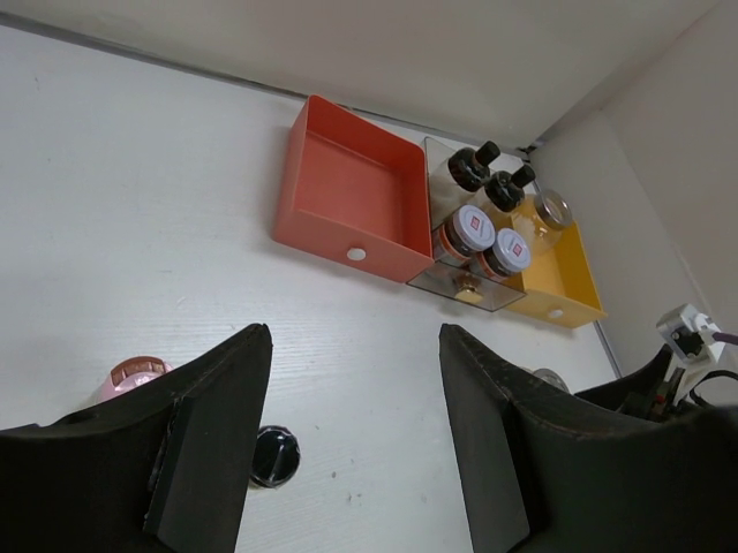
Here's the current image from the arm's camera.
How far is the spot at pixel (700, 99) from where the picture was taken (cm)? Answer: It's roughly 74.3 centimetres from the lens.
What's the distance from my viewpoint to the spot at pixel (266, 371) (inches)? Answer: I'd estimate 5.7 inches.
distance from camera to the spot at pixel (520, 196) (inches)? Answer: About 24.7 inches.
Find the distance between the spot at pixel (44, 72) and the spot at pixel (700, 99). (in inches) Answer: Around 36.6 inches, point to point.
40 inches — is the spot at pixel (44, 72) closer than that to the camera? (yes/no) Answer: Yes.
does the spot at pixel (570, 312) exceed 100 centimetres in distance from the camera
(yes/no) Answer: No.
